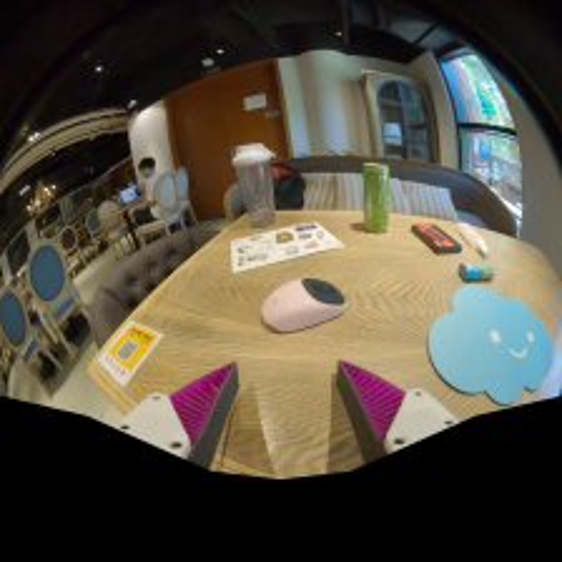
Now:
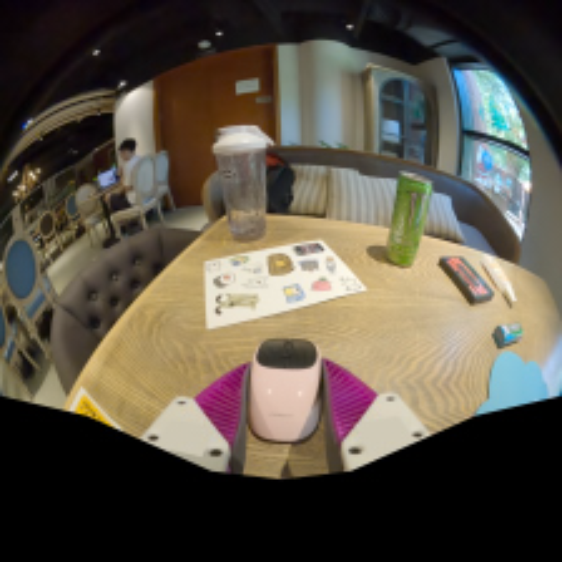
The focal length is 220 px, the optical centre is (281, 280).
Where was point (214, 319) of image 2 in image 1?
[237, 268]
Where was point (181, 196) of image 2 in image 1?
[202, 212]
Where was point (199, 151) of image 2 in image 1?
[215, 167]
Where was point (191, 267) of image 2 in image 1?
[221, 244]
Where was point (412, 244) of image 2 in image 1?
[381, 215]
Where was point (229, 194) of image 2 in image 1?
[246, 194]
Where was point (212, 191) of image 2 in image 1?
[232, 201]
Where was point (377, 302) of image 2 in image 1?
[351, 252]
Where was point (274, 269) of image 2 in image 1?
[280, 240]
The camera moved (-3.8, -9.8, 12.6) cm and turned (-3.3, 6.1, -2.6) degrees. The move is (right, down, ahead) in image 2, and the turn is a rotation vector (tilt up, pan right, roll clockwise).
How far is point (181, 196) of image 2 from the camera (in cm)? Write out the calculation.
Match in image 1: (202, 212)
Lens distortion: too large to triangulate
Depth by eye ≈ 298.1 cm
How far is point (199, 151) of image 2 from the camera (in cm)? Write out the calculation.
Match in image 1: (215, 167)
Lens distortion: too large to triangulate
Depth by eye ≈ 256.1 cm
